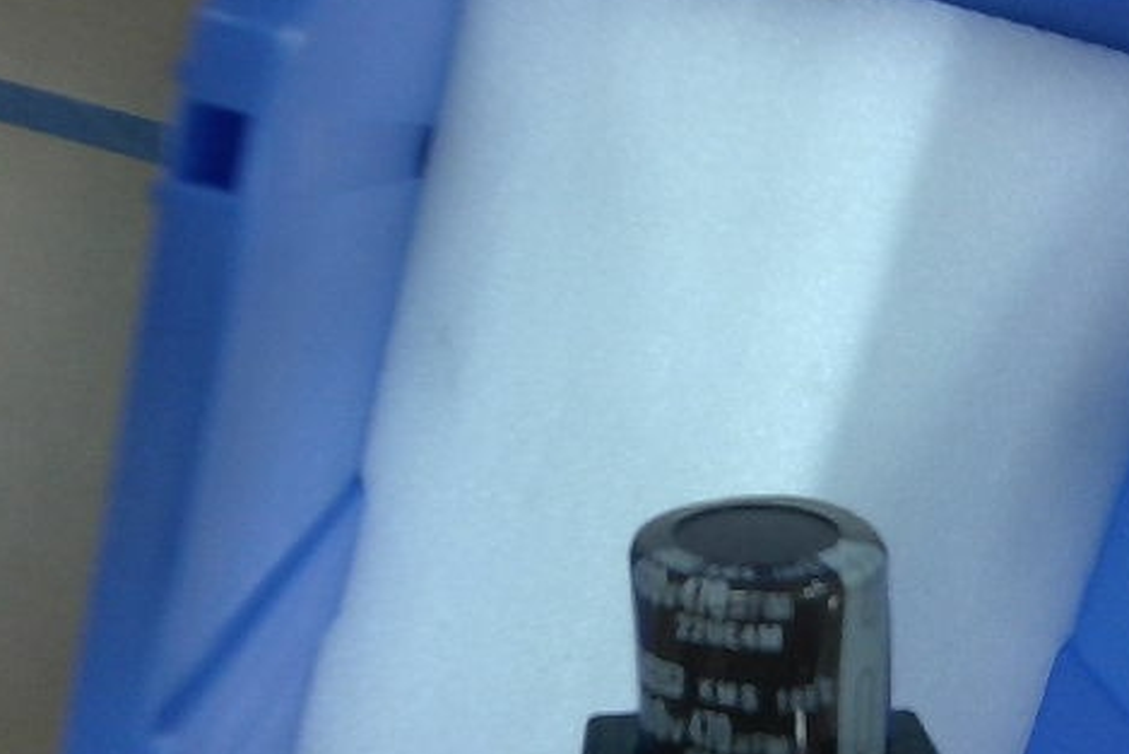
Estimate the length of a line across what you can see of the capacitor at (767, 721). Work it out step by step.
Real span ≈ 3.0 cm
Edges: (639, 721), (884, 721)
Apparent span = 884 - 639 = 245 px
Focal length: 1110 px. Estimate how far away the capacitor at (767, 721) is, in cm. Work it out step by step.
Distance = focal length × real span / apparent span = 1110 × 3.0 / 245 = 13.6 cm
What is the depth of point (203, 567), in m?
0.18
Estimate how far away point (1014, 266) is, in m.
0.28
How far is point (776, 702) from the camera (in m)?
0.13
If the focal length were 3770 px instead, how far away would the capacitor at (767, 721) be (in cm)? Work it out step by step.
Distance = focal length × real span / apparent span = 3770 × 3.0 / 245 = 46.2 cm
